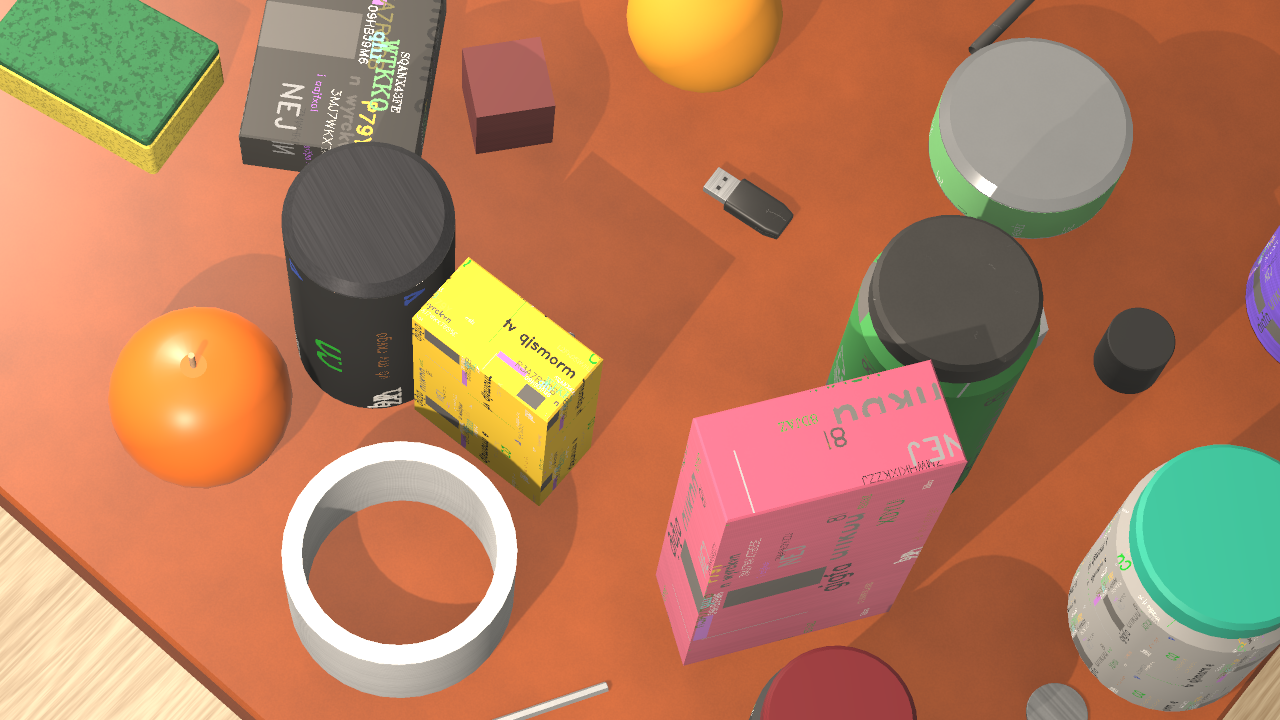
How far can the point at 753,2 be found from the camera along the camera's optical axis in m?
1.120

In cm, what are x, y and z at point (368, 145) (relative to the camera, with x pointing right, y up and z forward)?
(-10.4, 8.2, 101.0)

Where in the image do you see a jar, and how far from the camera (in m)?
(1184,581), 0.976 m

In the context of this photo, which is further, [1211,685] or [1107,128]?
[1107,128]

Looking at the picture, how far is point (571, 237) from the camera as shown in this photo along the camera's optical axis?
1135 millimetres

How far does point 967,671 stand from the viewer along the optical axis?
1.072 metres

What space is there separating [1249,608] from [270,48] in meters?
0.473

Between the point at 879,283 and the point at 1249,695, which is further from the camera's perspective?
the point at 1249,695

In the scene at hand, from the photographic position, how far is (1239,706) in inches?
78.91

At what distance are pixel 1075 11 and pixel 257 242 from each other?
38.5 centimetres

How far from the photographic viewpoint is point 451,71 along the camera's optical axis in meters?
1.163

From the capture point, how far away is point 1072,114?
113.6 centimetres

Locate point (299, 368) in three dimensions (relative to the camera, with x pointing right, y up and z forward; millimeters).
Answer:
(-143, -4, 1103)

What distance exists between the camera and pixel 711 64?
3.684 feet

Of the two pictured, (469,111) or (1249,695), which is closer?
(469,111)

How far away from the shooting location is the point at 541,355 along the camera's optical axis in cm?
100.8

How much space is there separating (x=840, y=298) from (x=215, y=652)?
1.000ft

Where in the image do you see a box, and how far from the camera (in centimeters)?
[504,380], 100.3 centimeters

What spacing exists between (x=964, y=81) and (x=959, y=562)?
21.0cm
